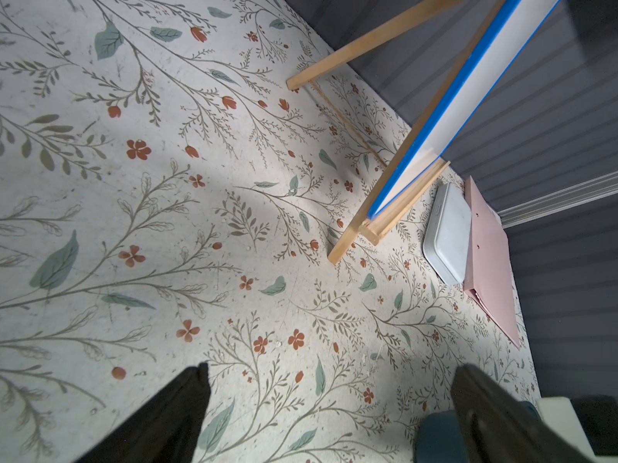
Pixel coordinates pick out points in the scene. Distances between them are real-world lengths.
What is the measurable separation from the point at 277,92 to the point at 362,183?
6.19 inches

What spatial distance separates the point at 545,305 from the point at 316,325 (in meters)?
0.74

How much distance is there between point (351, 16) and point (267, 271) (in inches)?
16.83

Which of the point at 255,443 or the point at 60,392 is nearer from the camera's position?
the point at 60,392

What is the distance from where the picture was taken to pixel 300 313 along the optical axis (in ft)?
0.82

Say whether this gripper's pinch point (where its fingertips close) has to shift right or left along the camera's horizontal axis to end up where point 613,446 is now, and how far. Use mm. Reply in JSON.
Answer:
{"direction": "right", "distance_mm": 175}

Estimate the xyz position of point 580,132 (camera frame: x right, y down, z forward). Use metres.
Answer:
(0.594, -0.202, 0.525)

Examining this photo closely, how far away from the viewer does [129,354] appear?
172 millimetres

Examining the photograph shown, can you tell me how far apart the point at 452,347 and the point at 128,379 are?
1.330ft

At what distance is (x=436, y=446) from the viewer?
10.50 inches

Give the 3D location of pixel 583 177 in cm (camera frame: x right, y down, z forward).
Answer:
(70.8, -13.1, 62.0)

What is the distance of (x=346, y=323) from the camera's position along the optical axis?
0.922ft

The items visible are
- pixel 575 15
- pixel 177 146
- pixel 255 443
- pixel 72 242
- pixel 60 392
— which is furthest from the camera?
pixel 575 15

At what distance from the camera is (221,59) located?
11.31 inches

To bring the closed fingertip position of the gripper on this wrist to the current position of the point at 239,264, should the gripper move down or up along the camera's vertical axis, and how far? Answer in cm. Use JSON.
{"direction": "up", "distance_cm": 2.4}

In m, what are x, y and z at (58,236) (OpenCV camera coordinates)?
(-0.153, 0.003, 0.171)

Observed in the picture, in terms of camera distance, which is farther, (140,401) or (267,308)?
(267,308)

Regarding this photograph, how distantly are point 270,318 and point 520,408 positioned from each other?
0.19 metres

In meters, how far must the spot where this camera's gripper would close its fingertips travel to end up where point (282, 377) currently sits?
0.15

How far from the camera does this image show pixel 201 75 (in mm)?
266

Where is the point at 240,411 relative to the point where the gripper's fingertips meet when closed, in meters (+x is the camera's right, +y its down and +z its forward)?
(-0.057, 0.075, 0.102)

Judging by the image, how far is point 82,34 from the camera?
214 millimetres

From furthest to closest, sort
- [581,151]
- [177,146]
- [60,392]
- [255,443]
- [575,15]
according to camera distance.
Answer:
[581,151] → [575,15] → [177,146] → [255,443] → [60,392]

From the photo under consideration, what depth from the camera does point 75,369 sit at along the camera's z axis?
0.16 m

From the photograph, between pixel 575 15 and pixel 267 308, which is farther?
pixel 575 15

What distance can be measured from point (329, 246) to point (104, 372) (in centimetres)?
20.9

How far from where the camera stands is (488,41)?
12.1 centimetres
